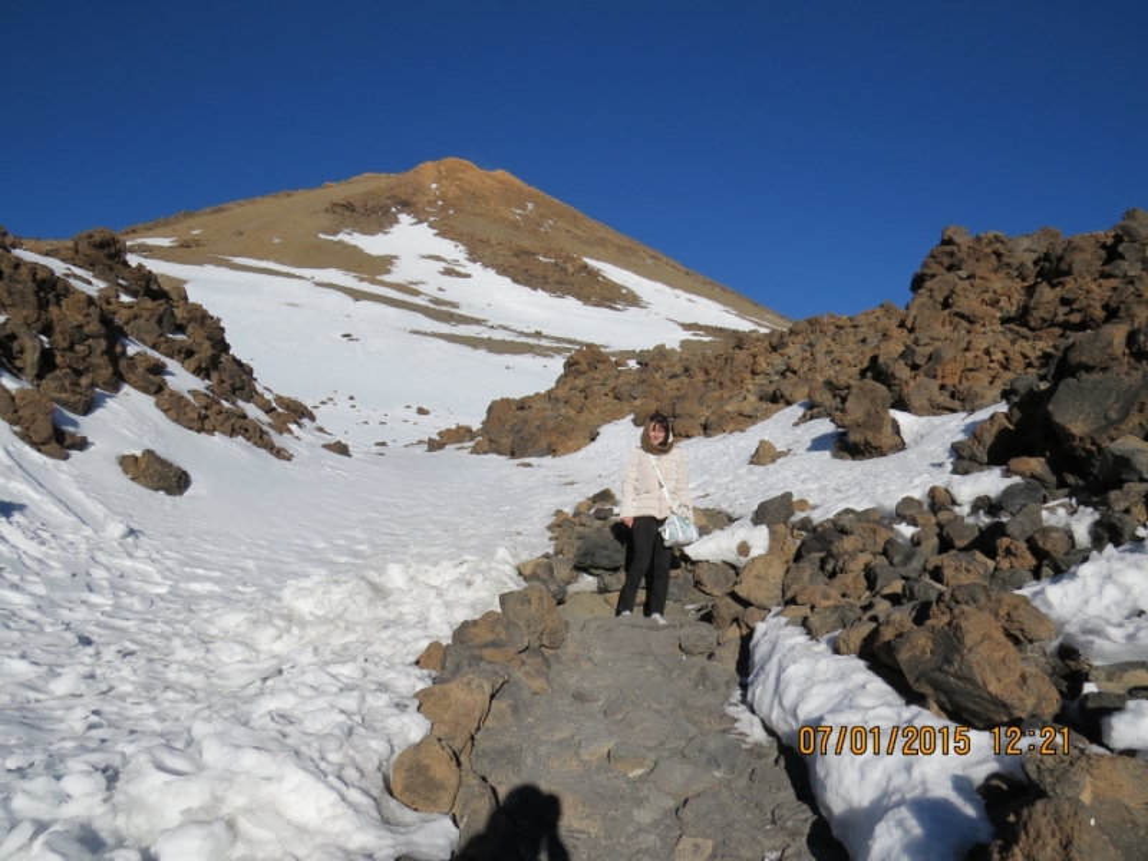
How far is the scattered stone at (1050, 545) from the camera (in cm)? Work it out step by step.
Endpoints: (1027, 543), (1074, 543)
Real size ≈ 36.1 cm
Apparent size = 1074 − 1027 = 47 px
Focal length ≈ 720 px
Depth = focal length × real size / apparent size = 720 × 36.1 / 47 = 553.0 cm
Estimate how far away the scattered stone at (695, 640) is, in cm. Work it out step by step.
Endpoints: (678, 638), (717, 638)
Real size ≈ 33.7 cm
Apparent size = 717 − 678 = 39 px
Depth = focal length × real size / apparent size = 720 × 33.7 / 39 = 622.2 cm
